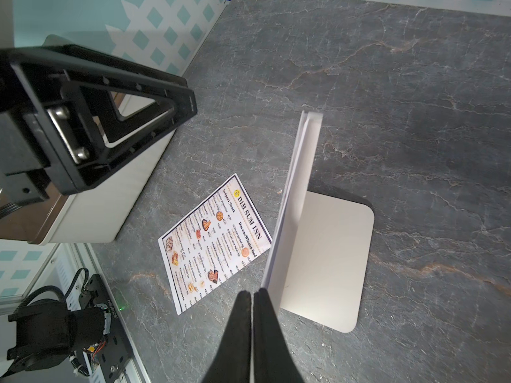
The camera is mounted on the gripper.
Q: lateral offset of the paper near (219, 237) from the end effector's fingertips. [cm] A rough figure will do. Spell it out.
Six centimetres to the left.
How far is the paper near (219, 237) in front of your fingers, counting only the gripper's forward direction in cm? A rough figure will do. Spell it out.
Twenty-four centimetres.
